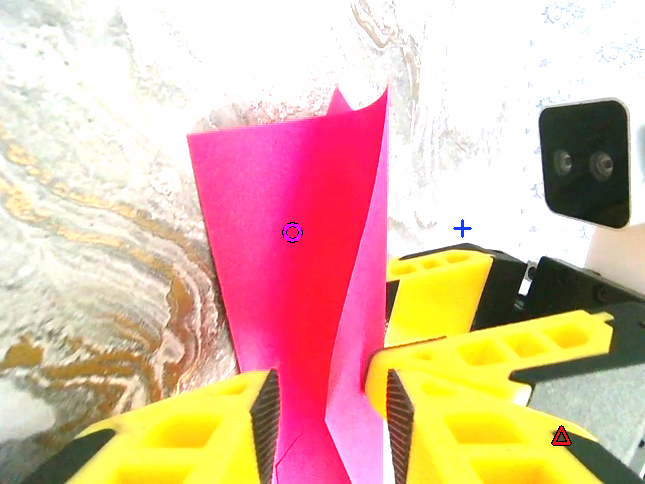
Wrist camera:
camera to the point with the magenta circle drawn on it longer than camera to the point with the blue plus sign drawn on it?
Nope.
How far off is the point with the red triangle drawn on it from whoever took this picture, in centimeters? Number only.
6
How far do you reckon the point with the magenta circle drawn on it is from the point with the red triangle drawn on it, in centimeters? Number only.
7
